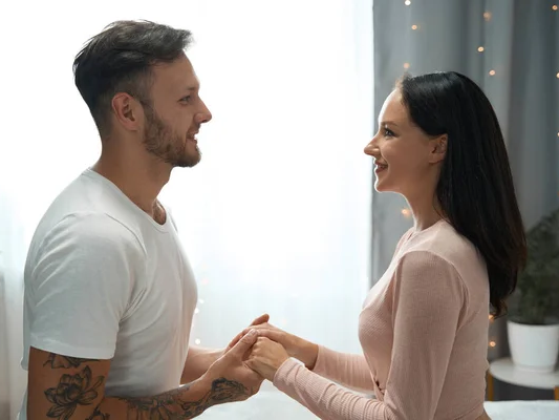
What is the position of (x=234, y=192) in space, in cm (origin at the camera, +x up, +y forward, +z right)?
(8, 333, -21)

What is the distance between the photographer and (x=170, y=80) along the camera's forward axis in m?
1.57

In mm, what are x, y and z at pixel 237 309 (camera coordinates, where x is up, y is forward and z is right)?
(-478, 3393, -202)

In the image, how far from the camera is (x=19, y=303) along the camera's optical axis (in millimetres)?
3382

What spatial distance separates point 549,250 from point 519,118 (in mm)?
635

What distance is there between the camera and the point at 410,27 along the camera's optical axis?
3.24 meters

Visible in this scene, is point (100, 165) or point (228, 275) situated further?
point (228, 275)

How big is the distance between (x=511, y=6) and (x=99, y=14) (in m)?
1.88

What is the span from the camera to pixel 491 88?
3.24m

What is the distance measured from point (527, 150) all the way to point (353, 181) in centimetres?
82

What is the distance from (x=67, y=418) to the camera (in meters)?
1.34

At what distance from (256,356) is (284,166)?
5.56 ft

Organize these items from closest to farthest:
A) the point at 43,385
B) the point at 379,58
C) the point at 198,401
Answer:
the point at 43,385, the point at 198,401, the point at 379,58

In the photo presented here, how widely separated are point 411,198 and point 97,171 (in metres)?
0.74

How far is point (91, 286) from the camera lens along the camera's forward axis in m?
1.33

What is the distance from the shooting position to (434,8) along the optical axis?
10.7ft

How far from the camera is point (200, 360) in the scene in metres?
1.96

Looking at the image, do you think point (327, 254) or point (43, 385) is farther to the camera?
point (327, 254)

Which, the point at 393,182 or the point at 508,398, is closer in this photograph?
the point at 393,182

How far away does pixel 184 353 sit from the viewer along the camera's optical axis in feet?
5.48

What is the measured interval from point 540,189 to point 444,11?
0.94 m

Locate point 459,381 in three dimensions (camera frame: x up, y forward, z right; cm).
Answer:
(-38, 157, 40)

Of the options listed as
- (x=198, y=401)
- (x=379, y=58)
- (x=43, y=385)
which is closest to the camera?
(x=43, y=385)
